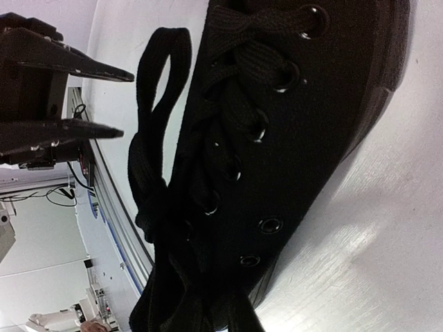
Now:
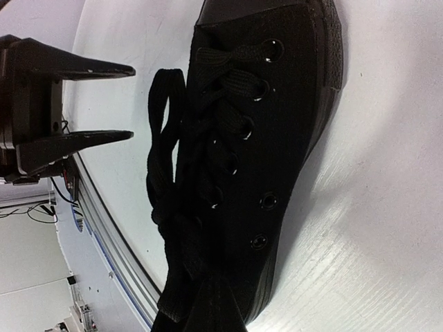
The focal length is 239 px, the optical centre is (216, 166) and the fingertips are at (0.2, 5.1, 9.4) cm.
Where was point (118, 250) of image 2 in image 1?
[128, 241]
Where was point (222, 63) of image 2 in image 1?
[239, 29]
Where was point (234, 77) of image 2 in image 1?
[251, 53]
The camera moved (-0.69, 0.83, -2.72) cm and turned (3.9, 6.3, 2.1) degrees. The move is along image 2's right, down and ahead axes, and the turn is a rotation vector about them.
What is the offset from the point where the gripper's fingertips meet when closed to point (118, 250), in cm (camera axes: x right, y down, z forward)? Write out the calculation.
In image 1: (128, 241)
Lens distortion: too large to triangulate
Estimated depth ≈ 29.6 cm
Right of the camera ≈ -13.5 cm
Down from the camera ≈ 11.5 cm
Offset = (right, down, depth) − fingertips = (-13.5, 11.5, 29.6) − (0.2, 5.1, 9.4) = (-13.7, 6.4, 20.2) cm
Would the fingertips close on that exact spot? no
